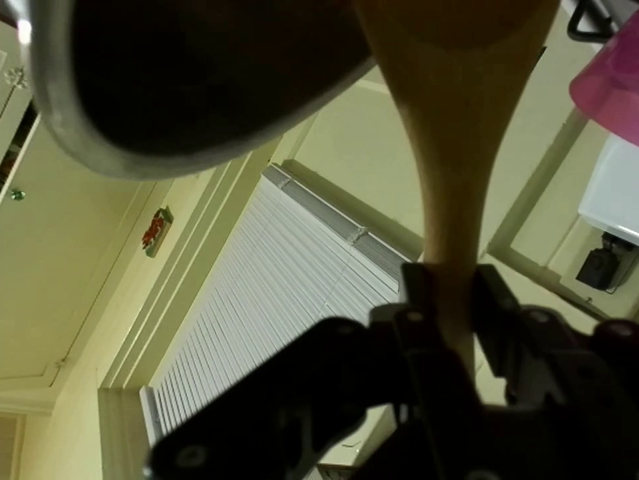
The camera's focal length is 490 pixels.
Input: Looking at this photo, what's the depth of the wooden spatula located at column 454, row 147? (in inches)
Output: 5.1 inches.
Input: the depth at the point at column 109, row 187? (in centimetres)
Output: 159.9 centimetres.
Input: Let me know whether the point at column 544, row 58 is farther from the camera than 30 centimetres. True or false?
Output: True.
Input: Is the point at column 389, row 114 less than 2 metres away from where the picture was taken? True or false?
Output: True.
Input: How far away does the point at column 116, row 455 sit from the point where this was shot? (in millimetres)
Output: 1262 millimetres.
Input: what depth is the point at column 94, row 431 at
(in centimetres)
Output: 137.7 centimetres.
